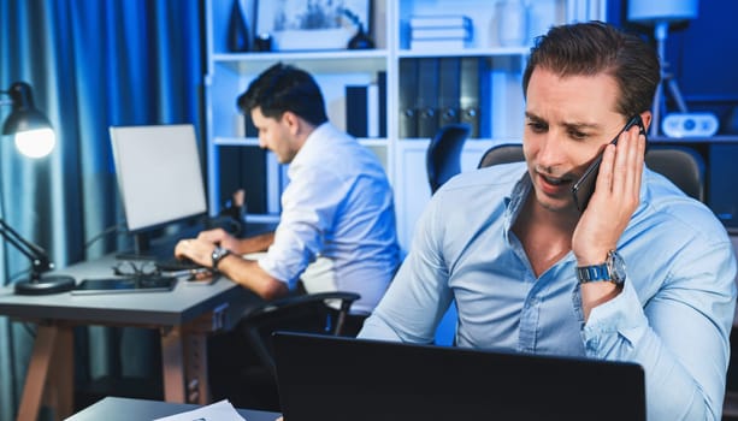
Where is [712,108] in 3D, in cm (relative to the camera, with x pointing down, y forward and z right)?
(-51, 402, 173)

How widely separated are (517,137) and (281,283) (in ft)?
5.43

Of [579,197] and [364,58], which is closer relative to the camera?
[579,197]

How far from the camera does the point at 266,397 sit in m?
2.21

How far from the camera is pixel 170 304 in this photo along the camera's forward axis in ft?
6.88

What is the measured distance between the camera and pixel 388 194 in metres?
2.69

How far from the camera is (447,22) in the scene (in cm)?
355

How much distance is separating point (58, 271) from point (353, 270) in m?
0.97

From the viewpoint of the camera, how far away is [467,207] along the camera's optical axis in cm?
151

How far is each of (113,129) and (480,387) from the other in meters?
1.99

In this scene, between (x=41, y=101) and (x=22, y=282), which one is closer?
(x=22, y=282)

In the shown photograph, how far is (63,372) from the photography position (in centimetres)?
256

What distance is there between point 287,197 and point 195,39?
1497 mm

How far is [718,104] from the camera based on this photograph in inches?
158

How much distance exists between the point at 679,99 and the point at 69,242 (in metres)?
2.76

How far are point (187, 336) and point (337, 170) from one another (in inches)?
28.5

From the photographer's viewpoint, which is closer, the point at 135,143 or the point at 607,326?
the point at 607,326

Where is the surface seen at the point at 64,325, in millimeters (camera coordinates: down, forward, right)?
(361, 2494, -956)

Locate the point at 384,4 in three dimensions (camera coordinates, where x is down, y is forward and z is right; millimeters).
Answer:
(-989, 3809, 75)

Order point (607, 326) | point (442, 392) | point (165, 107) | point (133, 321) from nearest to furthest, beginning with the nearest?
point (442, 392) < point (607, 326) < point (133, 321) < point (165, 107)

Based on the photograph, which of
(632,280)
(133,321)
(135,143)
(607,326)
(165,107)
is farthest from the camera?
(165,107)

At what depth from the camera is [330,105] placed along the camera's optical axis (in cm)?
389

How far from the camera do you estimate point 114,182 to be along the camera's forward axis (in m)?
3.10
